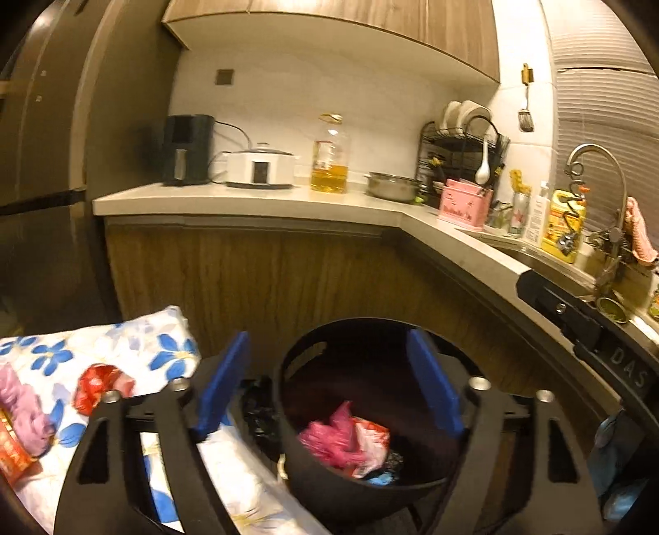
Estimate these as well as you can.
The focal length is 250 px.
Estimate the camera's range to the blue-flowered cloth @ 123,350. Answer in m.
~0.280 m.
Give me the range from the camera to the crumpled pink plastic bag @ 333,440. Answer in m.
~0.312 m.
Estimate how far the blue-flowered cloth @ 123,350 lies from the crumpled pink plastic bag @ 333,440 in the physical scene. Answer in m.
~0.347 m.
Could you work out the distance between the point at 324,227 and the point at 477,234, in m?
~0.460 m.
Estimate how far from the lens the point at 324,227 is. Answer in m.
~0.728 m.
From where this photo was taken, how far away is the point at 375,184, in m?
~1.067 m.
